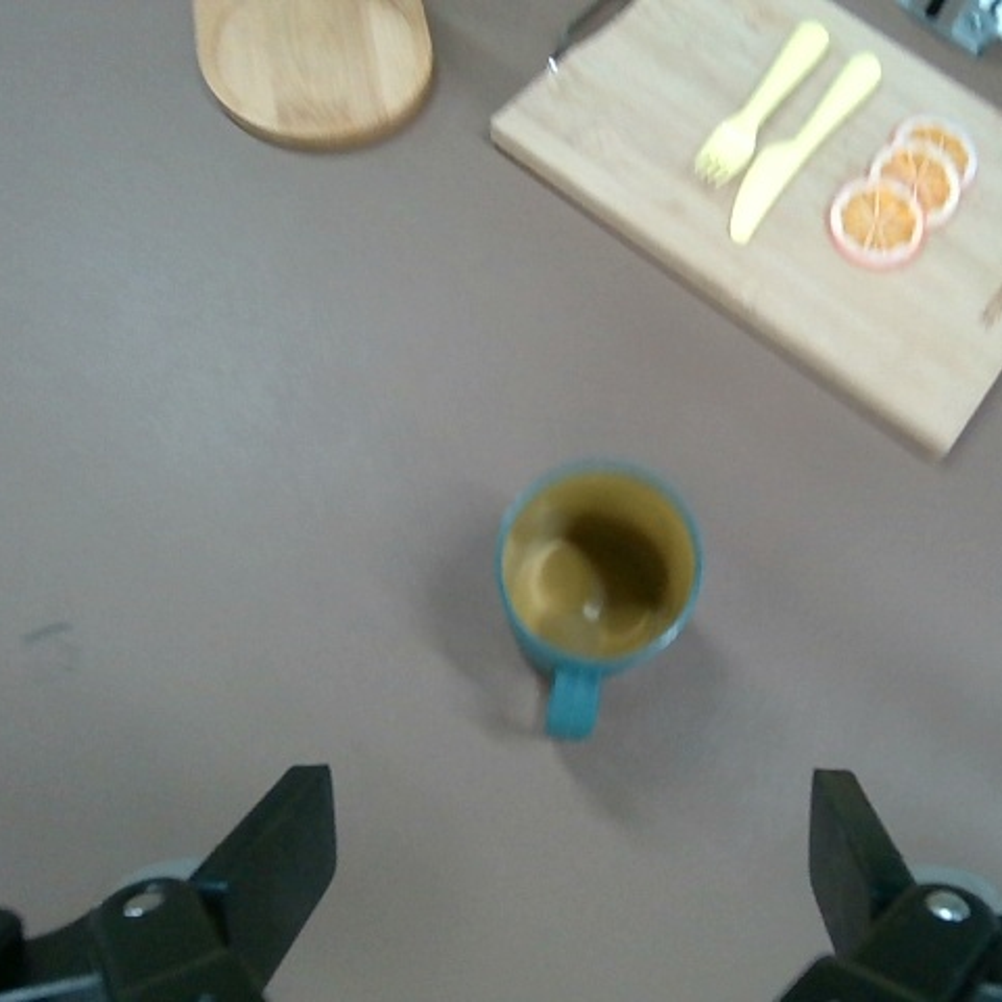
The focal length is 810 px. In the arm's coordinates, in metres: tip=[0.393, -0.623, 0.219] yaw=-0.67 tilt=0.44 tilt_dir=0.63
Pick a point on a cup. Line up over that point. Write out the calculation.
Cup: at (600, 564)
Where the gripper would land: (542, 804)
Error right in the image ~ 0.027 m
Error up in the image ~ 0.114 m
Image right, in the arm's axes = (cos(yaw), sin(yaw)) = (cos(-0.67), sin(-0.67)) = (0.784, -0.621)
Image up, in the arm's axes = (-sin(yaw), cos(yaw)) = (0.621, 0.784)
Move = error right * image right + error up * image up = 0.027 * (0.784, -0.621) + 0.114 * (0.621, 0.784) = (0.092, 0.073) m
Goal = tip + move = (0.393, -0.623) + (0.092, 0.073) = (0.485, -0.550) m
Length of the move = sqrt(0.092**2 + 0.073**2) = 0.117 m
Lined up before the move (within 0.02 m)? 0.117 >= 0.02, so no
